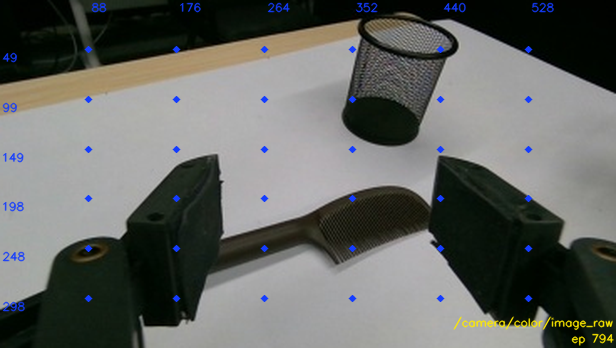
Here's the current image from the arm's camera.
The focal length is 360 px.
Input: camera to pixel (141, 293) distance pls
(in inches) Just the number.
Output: 2.8
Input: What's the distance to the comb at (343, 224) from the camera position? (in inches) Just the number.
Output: 10.8
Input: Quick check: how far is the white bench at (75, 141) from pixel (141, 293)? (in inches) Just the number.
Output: 12.1
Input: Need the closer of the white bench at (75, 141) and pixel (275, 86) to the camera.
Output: white bench at (75, 141)
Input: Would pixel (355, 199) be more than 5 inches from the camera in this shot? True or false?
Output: true
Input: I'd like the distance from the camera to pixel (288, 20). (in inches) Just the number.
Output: 44.5
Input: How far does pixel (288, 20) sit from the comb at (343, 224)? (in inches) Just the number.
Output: 39.4
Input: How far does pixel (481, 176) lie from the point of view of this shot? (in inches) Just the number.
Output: 3.7
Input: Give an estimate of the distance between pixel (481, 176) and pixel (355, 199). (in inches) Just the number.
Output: 7.9
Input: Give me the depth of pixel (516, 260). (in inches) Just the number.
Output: 2.9
